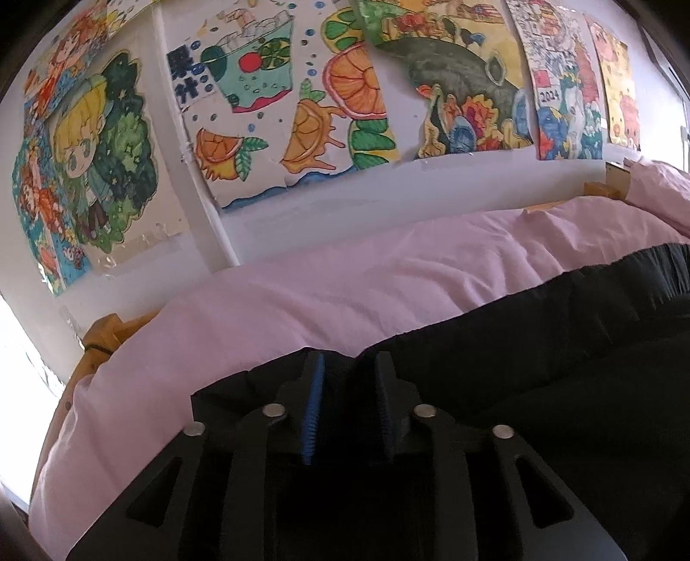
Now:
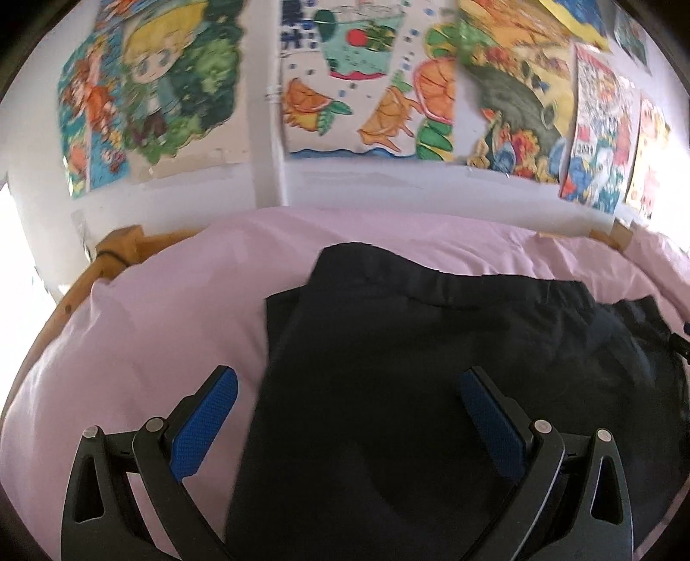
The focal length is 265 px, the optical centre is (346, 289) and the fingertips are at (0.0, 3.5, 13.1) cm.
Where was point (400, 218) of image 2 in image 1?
[352, 246]
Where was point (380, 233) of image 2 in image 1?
[329, 274]
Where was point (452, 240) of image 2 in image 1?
[419, 253]
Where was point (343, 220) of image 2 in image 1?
[288, 270]
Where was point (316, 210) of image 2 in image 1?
[263, 264]
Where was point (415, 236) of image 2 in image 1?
[372, 264]
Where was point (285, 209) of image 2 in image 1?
[231, 271]
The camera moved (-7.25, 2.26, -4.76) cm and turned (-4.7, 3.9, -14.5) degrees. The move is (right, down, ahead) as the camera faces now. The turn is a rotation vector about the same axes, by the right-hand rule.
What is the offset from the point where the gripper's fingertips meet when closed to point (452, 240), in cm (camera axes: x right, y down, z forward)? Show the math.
Match in image 1: (419, 253)
Lens distortion: too large to triangulate
Depth ≈ 32.4 cm
Right of the camera ≈ 13.8 cm
Down from the camera ≈ -6.5 cm
Offset = (right, down, depth) − fingertips = (13.8, -6.5, 32.4) − (0.0, 3.5, 13.1) = (13.8, -10.0, 19.3) cm
Would closing now pinch that exact spot? no
